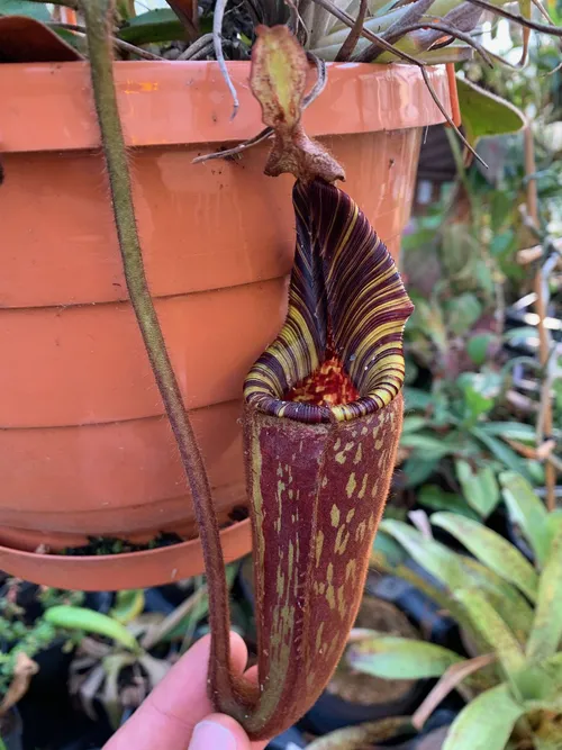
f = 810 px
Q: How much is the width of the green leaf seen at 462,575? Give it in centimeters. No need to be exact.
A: around 3 cm
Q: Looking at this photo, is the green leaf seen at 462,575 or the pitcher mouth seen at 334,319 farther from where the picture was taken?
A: the green leaf
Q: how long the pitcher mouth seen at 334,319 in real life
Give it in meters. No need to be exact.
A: around 0.07 m
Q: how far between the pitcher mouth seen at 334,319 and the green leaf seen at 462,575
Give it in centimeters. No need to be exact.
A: around 28 cm
